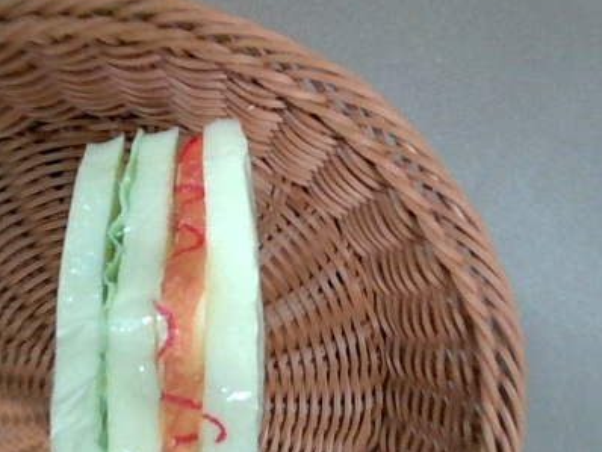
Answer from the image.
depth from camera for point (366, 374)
23.9cm
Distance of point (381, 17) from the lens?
23.0cm
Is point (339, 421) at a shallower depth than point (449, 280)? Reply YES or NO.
NO
